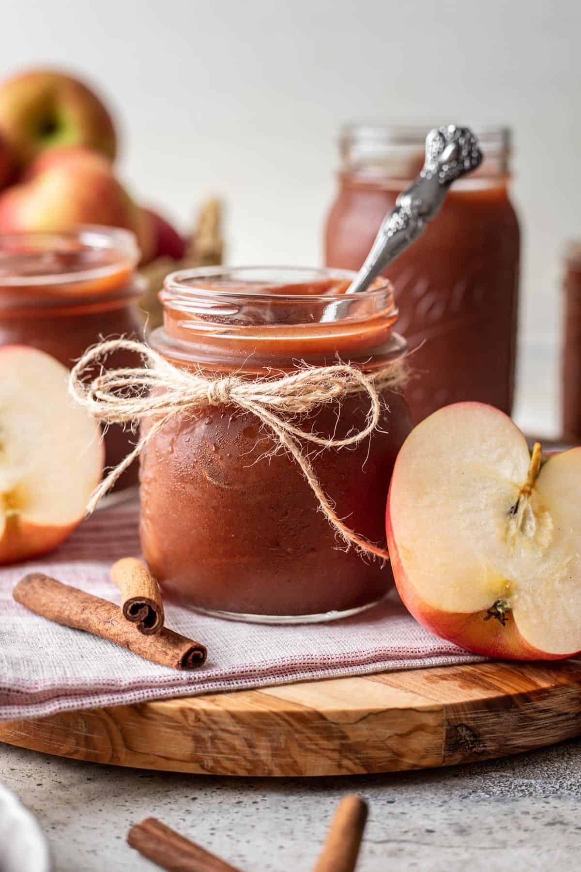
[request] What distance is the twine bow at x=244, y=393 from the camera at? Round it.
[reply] 44 centimeters.
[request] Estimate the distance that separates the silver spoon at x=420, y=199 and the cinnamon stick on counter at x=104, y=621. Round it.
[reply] 16 centimeters.
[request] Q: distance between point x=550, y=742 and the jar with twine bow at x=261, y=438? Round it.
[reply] 11 centimeters.
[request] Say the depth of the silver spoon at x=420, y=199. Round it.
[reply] 50 centimeters.
